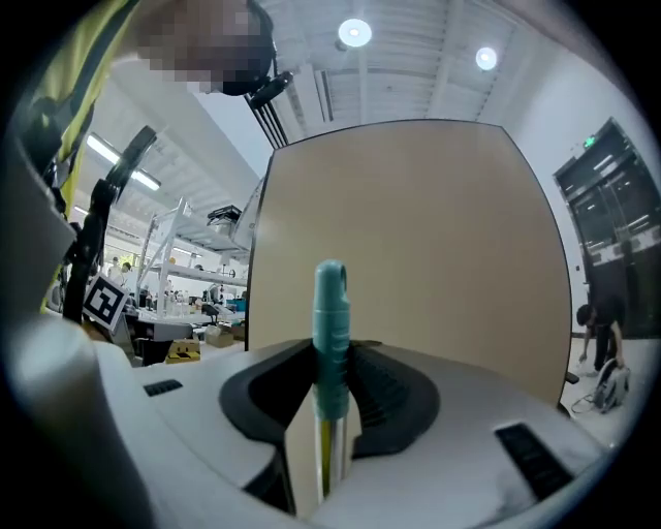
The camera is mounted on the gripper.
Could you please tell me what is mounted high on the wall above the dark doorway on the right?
It is a small lit green sign.

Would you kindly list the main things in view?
In view are a teal-topped pen or marker held in black gripper jaws, a large tan board, white shelving, a black-and-white square marker, ceiling lights, a dark doorway and some people.

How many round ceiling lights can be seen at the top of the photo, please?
Two round lights.

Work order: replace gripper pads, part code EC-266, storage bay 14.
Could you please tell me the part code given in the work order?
The part code is EC-266.

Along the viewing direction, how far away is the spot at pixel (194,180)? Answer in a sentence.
That's 195.4 cm.

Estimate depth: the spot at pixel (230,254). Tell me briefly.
Approximately 220.3 cm.

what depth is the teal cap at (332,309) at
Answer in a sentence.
I'd estimate 9.1 cm.

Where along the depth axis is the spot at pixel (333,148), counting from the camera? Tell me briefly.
Close to 44.1 cm.

